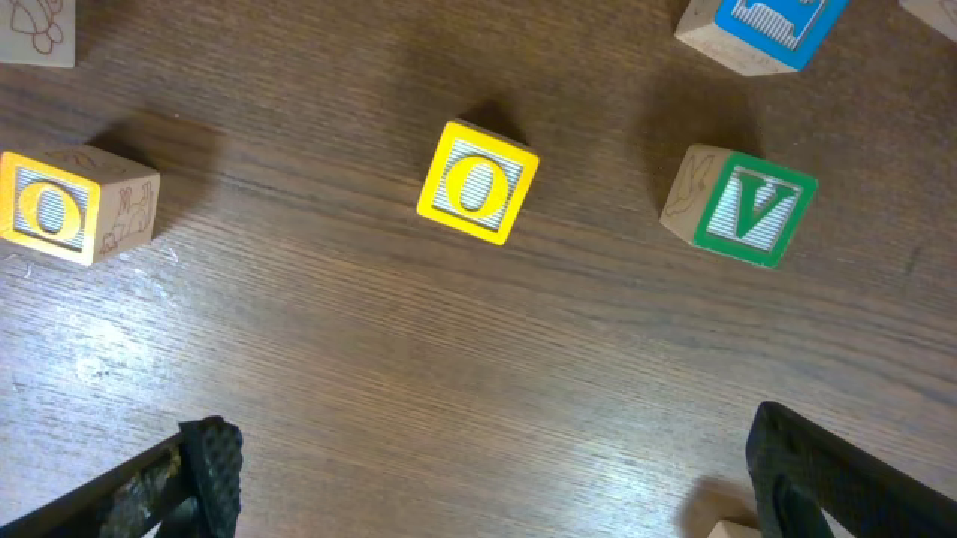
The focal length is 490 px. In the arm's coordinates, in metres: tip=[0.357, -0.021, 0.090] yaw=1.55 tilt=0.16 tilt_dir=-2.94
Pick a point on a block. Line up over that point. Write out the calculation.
Block: at (78, 193)
Spot straight below the gripper: (486, 281)
Error right in the image ≈ -0.130 m
Error up in the image ≈ 0.038 m
Image right, in the arm's axes = (cos(yaw), sin(yaw)) = (cos(1.55), sin(1.55)) = (0.021, 1.000)
Image up, in the arm's axes = (-sin(yaw), cos(yaw)) = (-1.000, 0.021)
Move = error right × image right + error up × image up = -0.130 × (0.021, 1.000) + 0.038 × (-1.000, 0.021) = (-0.041, -0.129) m
Target = tip + move = (0.357, -0.021) + (-0.041, -0.129) = (0.316, -0.150) m
Length of the move = √((-0.041)² + (-0.129)²) = 0.135 m
Lined up to begin with (within 0.02 m)? 0.135 ≥ 0.02, so no
